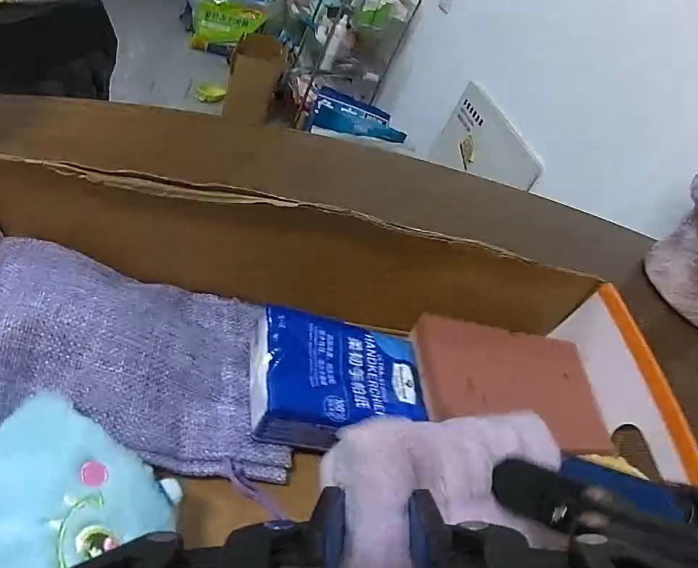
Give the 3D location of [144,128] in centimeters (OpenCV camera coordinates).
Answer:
(-13.9, -11.0, 34.4)

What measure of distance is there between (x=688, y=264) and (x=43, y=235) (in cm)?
50.9

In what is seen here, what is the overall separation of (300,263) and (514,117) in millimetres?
1045

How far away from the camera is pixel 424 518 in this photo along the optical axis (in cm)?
10.9

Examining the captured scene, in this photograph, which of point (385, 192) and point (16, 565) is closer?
point (16, 565)

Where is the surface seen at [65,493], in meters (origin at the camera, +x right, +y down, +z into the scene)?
(-0.081, 0.055, 0.129)

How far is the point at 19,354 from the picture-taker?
0.156 metres

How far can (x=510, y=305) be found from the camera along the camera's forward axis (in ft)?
0.905

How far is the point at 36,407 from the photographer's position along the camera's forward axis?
144 millimetres

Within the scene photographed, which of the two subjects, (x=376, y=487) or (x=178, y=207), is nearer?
(x=376, y=487)

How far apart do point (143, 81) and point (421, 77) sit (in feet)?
3.630

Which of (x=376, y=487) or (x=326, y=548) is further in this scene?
(x=376, y=487)

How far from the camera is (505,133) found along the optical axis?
1140 mm

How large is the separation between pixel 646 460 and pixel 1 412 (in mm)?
268

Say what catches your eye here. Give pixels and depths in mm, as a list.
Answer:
- blue tissue pack [339,377]: 210 mm
- pink-brown sponge block [506,377]: 243 mm
- purple knit pouch [106,348]: 177 mm
- light blue plush toy [34,500]: 125 mm
- open cardboard box [252,247]: 230 mm
- fluffy lilac cloth [434,458]: 151 mm

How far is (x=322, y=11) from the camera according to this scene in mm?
1830

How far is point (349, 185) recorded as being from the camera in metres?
0.378

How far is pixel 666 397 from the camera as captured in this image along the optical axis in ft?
0.734
